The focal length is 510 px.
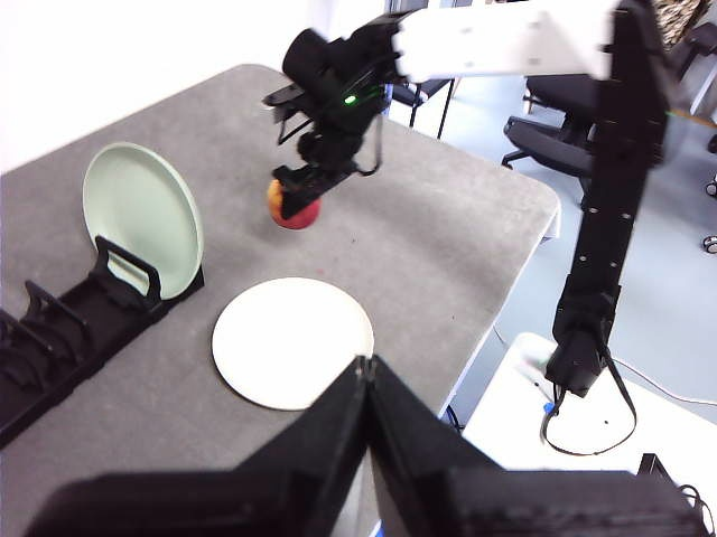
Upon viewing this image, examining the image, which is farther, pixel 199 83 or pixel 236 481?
pixel 199 83

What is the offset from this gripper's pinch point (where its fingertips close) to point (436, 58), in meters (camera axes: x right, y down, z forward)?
(0.065, -0.231, 0.364)

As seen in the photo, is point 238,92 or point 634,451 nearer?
point 634,451

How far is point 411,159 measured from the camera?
981 millimetres

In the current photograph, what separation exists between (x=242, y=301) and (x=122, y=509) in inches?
25.50

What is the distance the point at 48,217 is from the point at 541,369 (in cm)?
74.7

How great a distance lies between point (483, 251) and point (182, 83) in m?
0.705

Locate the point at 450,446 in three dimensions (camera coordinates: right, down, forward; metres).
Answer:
(0.014, 0.030, 0.085)

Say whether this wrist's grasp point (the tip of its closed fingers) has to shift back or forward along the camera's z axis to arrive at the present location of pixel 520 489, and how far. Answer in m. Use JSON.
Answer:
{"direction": "back", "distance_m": 0.069}

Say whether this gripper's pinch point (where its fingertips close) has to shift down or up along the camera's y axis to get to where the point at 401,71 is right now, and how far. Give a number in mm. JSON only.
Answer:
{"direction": "up", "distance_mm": 226}

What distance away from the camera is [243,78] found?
43.61 inches

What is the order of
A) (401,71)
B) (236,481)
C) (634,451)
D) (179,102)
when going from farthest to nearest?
(179,102), (634,451), (401,71), (236,481)

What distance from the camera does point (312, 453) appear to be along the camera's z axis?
83 mm

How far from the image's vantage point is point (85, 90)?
0.879 meters

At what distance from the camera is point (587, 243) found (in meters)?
0.545

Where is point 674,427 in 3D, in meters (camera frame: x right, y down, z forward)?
(0.381, 0.197, 0.632)

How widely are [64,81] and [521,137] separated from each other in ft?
4.492

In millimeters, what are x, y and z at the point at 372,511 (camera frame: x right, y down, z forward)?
(6, 254, 533)

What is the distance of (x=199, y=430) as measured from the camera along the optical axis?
1.871ft

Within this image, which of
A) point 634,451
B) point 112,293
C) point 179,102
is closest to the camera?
point 634,451

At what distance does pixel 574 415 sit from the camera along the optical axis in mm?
633

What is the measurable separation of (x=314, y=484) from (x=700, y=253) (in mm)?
2503

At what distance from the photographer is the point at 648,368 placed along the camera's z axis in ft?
5.538

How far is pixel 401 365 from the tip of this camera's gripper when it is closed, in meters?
0.546

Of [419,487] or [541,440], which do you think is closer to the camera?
[419,487]

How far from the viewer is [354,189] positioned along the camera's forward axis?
2.943 feet
